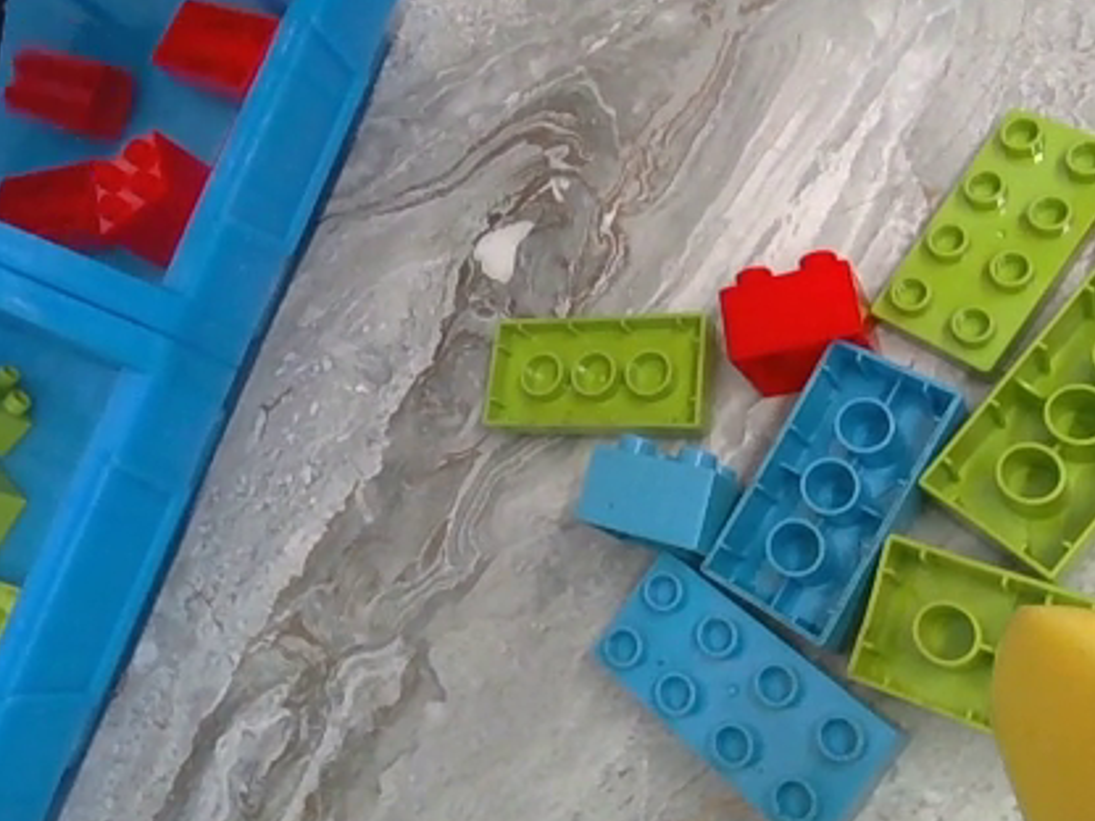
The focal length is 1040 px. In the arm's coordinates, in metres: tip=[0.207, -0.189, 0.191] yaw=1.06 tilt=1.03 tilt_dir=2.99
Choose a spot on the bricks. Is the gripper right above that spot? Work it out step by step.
Bricks: at (830, 488)
Going straight down, the gripper lands at: (867, 751)
Error right in the image ≈ 0.001 m
Error up in the image ≈ 0.056 m
Image right, in the arm's axes = (cos(yaw), sin(yaw)) = (cos(1.06), sin(1.06)) = (0.489, 0.872)
Image up, in the arm's axes = (-sin(yaw), cos(yaw)) = (-0.872, 0.489)
Move = error right × image right + error up × image up = 0.001 × (0.489, 0.872) + 0.056 × (-0.872, 0.489) = (-0.048, 0.028) m
Target = tip + move = (0.207, -0.189) + (-0.048, 0.028) = (0.159, -0.161) m
Distance to move = √((-0.048)² + 0.028²) = 0.056 m
Lined up (within 0.02 m)? 0.056 ≥ 0.02, so no
